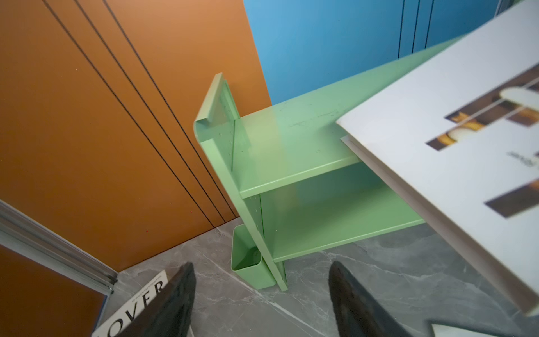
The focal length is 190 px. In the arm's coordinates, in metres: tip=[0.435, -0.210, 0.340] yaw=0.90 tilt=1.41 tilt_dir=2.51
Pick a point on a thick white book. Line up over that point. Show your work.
Thick white book: pixel (444, 134)
Going straight down, the gripper lands: below the picture
Gap right in the picture ≈ 0.142 m
Gap up in the picture ≈ 0.080 m
Picture right, in the arm's axes = (cos(yaw), sin(yaw)) = (cos(0.90), sin(0.90)) = (0.622, 0.783)
Picture up, in the arm's axes = (-sin(yaw), cos(yaw)) = (-0.783, 0.622)
Move = gap right · picture right + gap up · picture up = 0.142 · (0.622, 0.783) + 0.080 · (-0.783, 0.622) = (0.026, 0.161) m
New position = tip + move = (0.435, -0.210) + (0.026, 0.161) = (0.461, -0.049) m
Length of the move = √(0.026² + 0.161²) = 0.163 m
Lined up before moving (within 0.02 m)? 0.163 ≥ 0.02, so no
